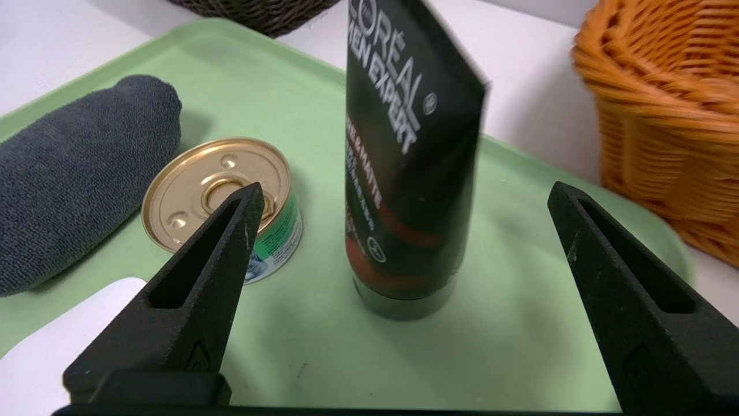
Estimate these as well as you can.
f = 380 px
### what depth is point x=403, y=21 at
No need to be exact.
Approximately 3 in.

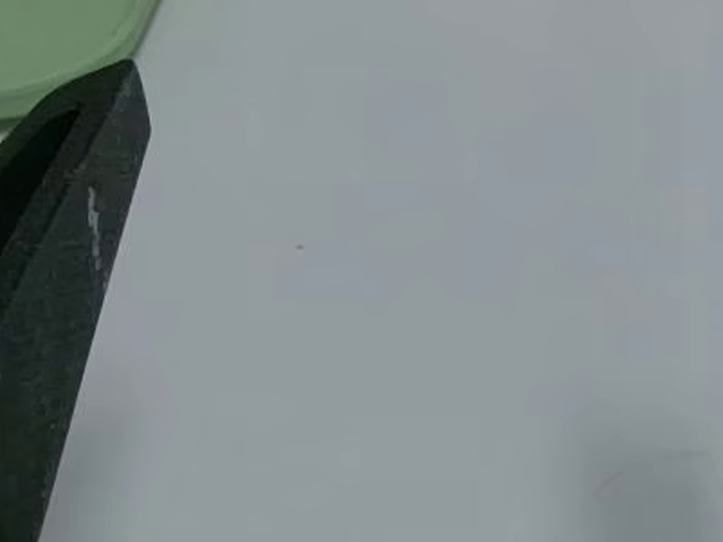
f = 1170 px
### what depth is point x=597, y=380 at
No need to be exact.
Approximately 9 in.

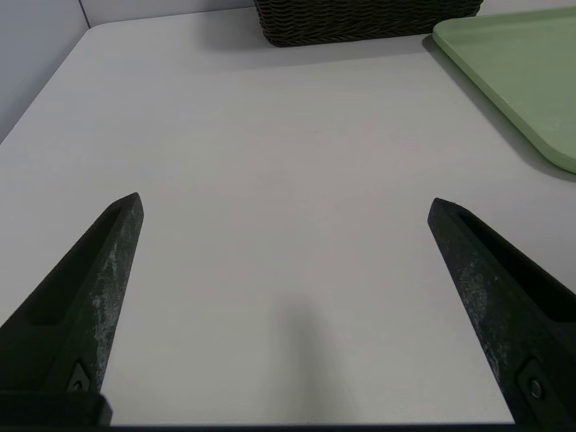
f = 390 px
### what depth is point x=401, y=263 at
No need to be exact.
Approximately 9 in.

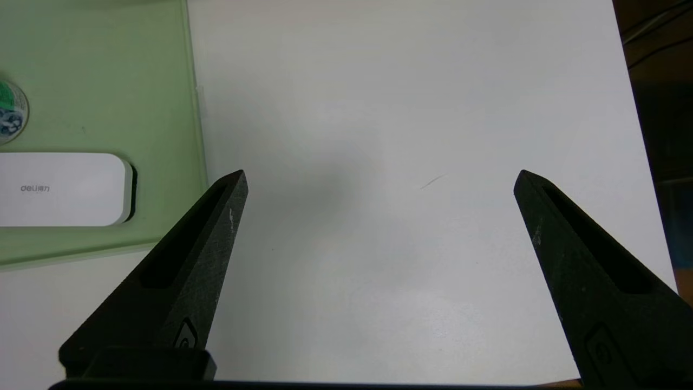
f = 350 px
### what depth is point x=429, y=286 at
No need to be exact.
Approximately 12 in.

